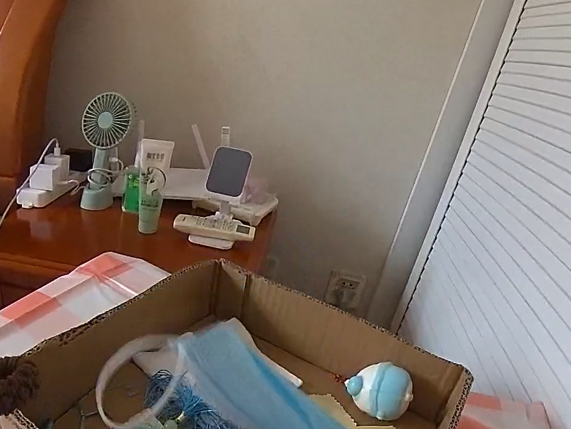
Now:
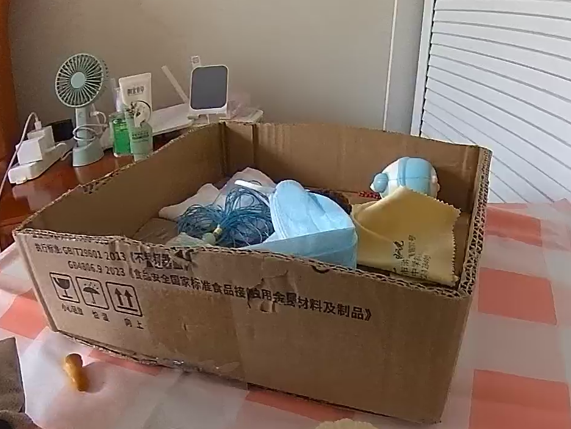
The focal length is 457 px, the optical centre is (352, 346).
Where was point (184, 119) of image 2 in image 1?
[199, 191]
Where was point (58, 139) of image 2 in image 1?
[73, 168]
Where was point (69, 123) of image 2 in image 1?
[89, 155]
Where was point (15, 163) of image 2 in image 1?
[26, 186]
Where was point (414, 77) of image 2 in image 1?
[436, 201]
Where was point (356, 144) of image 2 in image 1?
[343, 330]
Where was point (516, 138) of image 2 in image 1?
[514, 316]
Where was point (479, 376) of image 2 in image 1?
out of view
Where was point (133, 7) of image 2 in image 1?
[181, 53]
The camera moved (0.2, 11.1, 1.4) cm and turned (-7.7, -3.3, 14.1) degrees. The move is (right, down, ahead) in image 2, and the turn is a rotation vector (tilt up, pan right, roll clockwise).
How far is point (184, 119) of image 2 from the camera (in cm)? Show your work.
Match in image 1: (199, 191)
Lens distortion: too large to triangulate
Estimated depth ≈ 74.4 cm
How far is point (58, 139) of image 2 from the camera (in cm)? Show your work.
Match in image 1: (73, 168)
Lens distortion: too large to triangulate
Estimated depth ≈ 71.0 cm
